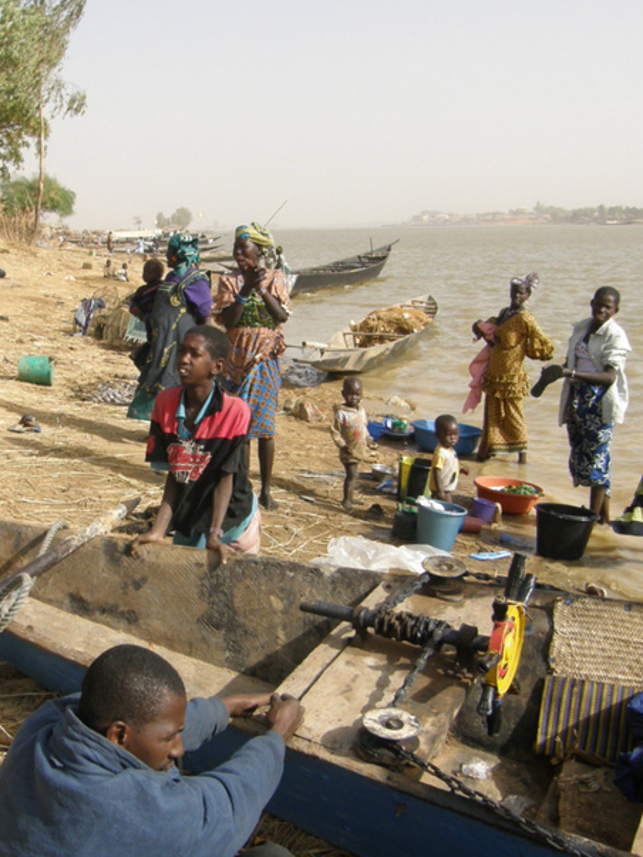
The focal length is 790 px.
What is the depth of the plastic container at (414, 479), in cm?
630.1
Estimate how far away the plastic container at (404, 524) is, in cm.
578.9
